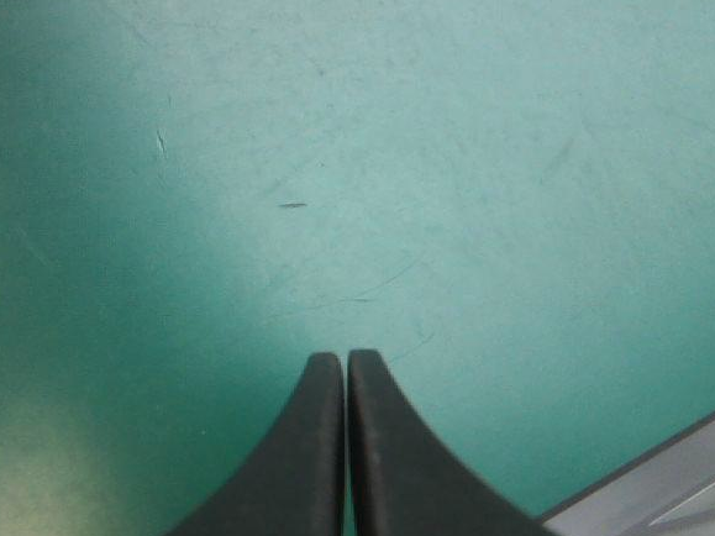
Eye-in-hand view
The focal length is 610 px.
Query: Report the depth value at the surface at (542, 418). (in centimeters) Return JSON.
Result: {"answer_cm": 21.0}
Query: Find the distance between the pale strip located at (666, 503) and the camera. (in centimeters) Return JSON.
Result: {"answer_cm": 21.1}
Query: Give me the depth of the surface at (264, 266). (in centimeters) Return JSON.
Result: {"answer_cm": 20.9}
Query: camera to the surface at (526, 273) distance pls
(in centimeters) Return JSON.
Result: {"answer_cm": 21.8}
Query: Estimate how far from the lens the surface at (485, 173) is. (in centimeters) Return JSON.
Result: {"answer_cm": 22.3}
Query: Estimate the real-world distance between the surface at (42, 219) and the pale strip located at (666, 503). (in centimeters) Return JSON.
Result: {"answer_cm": 22.8}
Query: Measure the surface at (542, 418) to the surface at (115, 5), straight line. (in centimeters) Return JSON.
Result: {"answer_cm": 20.9}
